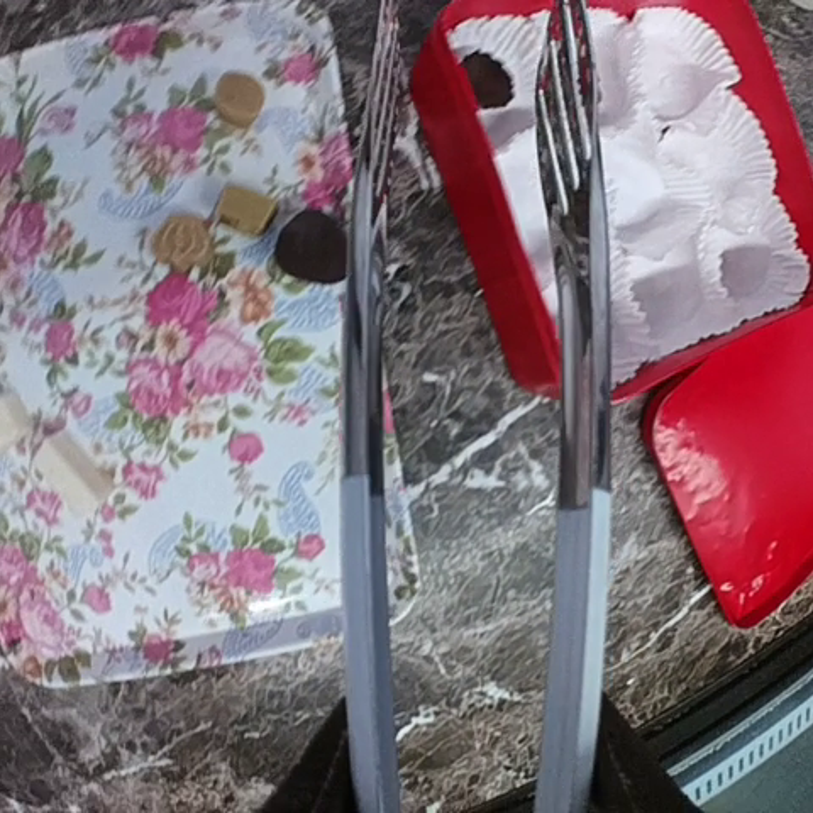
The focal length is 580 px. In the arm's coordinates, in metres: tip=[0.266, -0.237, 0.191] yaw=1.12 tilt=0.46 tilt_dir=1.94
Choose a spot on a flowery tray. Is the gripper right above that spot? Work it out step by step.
Flowery tray: pixel (193, 380)
Spot straight below the gripper: (347, 496)
Offset right in the image ≈ -0.066 m
Offset up in the image ≈ 0.056 m
Image right, in the arm's axes = (cos(yaw), sin(yaw)) = (cos(1.12), sin(1.12)) = (0.436, 0.900)
Image up, in the arm's axes = (-sin(yaw), cos(yaw)) = (-0.900, 0.436)
Move = offset right × image right + offset up × image up = -0.066 × (0.436, 0.900) + 0.056 × (-0.900, 0.436) = (-0.079, -0.035) m
Goal = tip + move = (0.266, -0.237) + (-0.079, -0.035) = (0.187, -0.272) m
Distance to move = √((-0.079)² + (-0.035)²) = 0.086 m
Lined up (within 0.02 m)? 0.086 ≥ 0.02, so no
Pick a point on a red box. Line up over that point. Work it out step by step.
Red box: pixel (442, 92)
Spot straight below the gripper: (347, 496)
Offset right in the image ≈ 0.036 m
Offset up in the image ≈ 0.172 m
Image right, in the arm's axes = (cos(yaw), sin(yaw)) = (cos(1.12), sin(1.12)) = (0.436, 0.900)
Image up, in the arm's axes = (-sin(yaw), cos(yaw)) = (-0.900, 0.436)
Move = offset right × image right + offset up × image up = 0.036 × (0.436, 0.900) + 0.172 × (-0.900, 0.436) = (-0.139, 0.107) m
Goal = tip + move = (0.266, -0.237) + (-0.139, 0.107) = (0.127, -0.130) m
Distance to move = √((-0.139)² + 0.107²) = 0.175 m
Already lined up (within 0.02 m)? 0.175 ≥ 0.02, so no
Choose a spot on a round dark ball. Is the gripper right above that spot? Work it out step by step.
Round dark ball: pixel (310, 249)
Spot straight below the gripper: (347, 496)
Offset right in the image ≈ -0.015 m
Offset up in the image ≈ 0.107 m
Image right, in the arm's axes = (cos(yaw), sin(yaw)) = (cos(1.12), sin(1.12)) = (0.436, 0.900)
Image up, in the arm's axes = (-sin(yaw), cos(yaw)) = (-0.900, 0.436)
Move = offset right × image right + offset up × image up = -0.015 × (0.436, 0.900) + 0.107 × (-0.900, 0.436) = (-0.103, 0.033) m
Goal = tip + move = (0.266, -0.237) + (-0.103, 0.033) = (0.163, -0.204) m
Distance to move = √((-0.103)² + 0.033²) = 0.108 m
Lined up (within 0.02 m)? 0.108 ≥ 0.02, so no
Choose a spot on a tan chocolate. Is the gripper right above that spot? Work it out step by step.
Tan chocolate: pixel (239, 94)
Spot straight below the gripper: (347, 496)
Offset right in the image ≈ -0.048 m
Offset up in the image ≈ 0.178 m
Image right, in the arm's axes = (cos(yaw), sin(yaw)) = (cos(1.12), sin(1.12)) = (0.436, 0.900)
Image up, in the arm's axes = (-sin(yaw), cos(yaw)) = (-0.900, 0.436)
Move = offset right × image right + offset up × image up = -0.048 × (0.436, 0.900) + 0.178 × (-0.900, 0.436) = (-0.181, 0.034) m
Goal = tip + move = (0.266, -0.237) + (-0.181, 0.034) = (0.085, -0.203) m
Distance to move = √((-0.181)² + 0.034²) = 0.184 m
Lined up (within 0.02 m)? 0.184 ≥ 0.02, so no
